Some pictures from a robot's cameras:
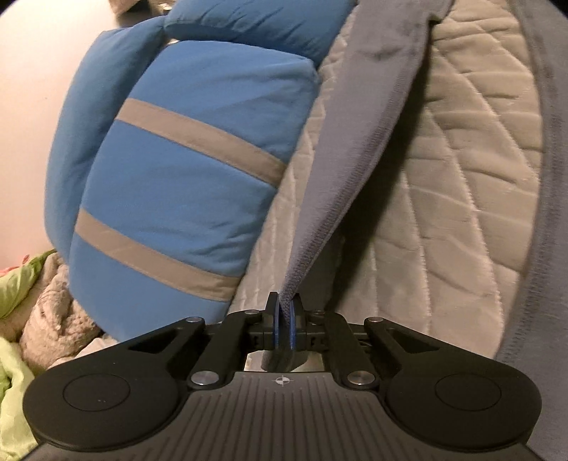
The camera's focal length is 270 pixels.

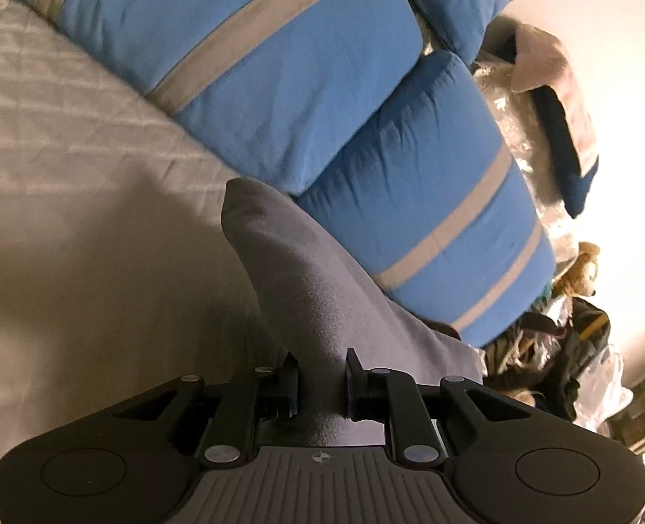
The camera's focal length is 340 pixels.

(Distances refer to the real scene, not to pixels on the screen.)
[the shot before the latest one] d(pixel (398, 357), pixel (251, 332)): 0.056 m
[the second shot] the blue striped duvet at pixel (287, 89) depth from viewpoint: 0.319 m
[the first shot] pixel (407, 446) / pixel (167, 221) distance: 0.388 m
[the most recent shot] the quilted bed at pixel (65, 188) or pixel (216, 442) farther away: The quilted bed at pixel (65, 188)
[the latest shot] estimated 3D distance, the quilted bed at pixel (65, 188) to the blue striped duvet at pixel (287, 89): 0.235 m
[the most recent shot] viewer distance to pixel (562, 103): 0.428 m
